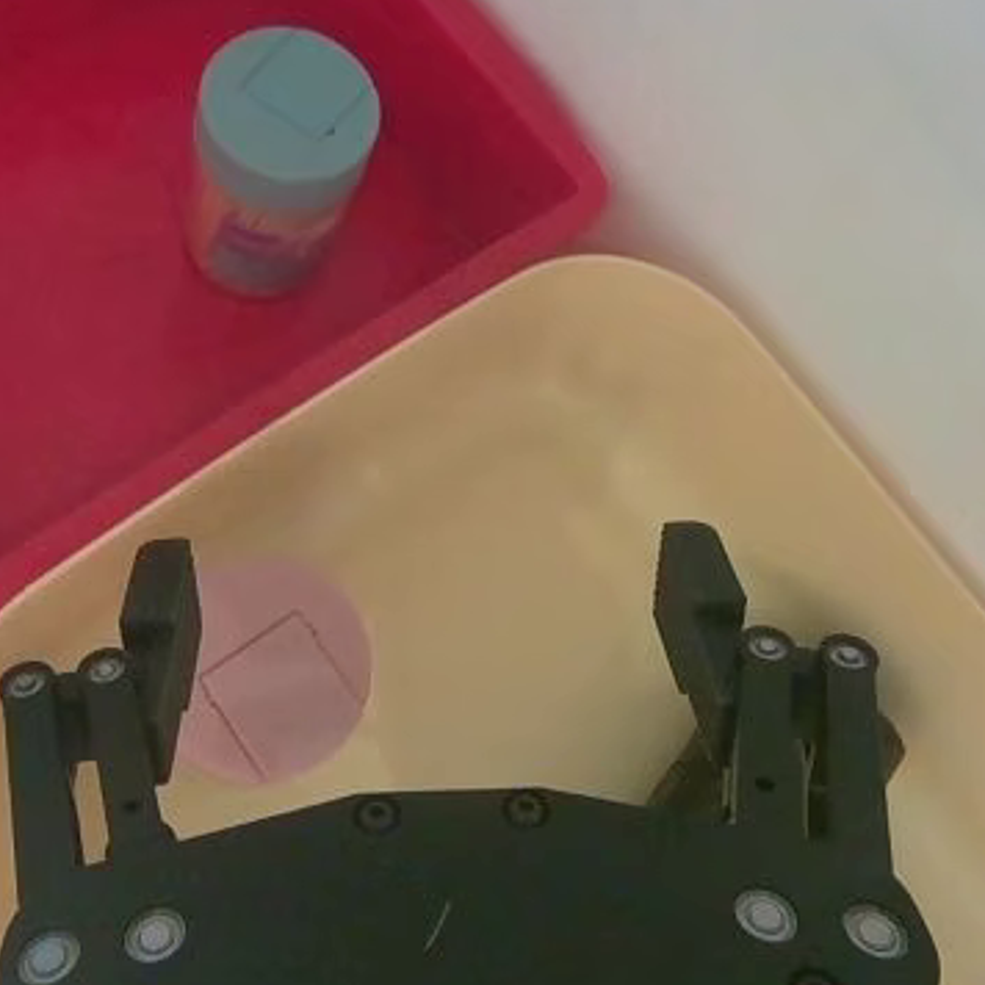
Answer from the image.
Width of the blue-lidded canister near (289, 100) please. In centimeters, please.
4.5 centimeters
